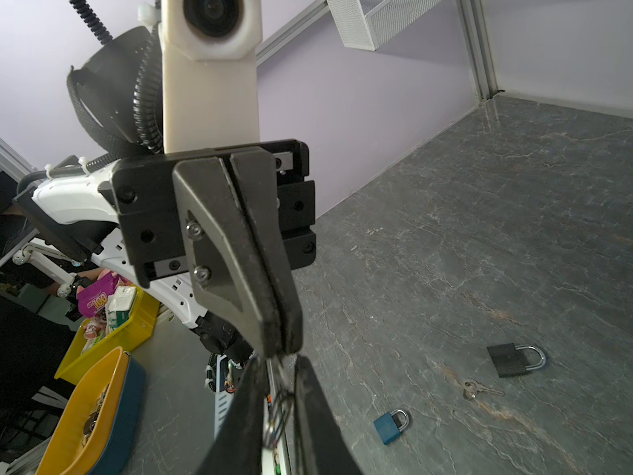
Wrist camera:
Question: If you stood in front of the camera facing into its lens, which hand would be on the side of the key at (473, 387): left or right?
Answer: Left.

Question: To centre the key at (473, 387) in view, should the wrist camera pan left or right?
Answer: Right.

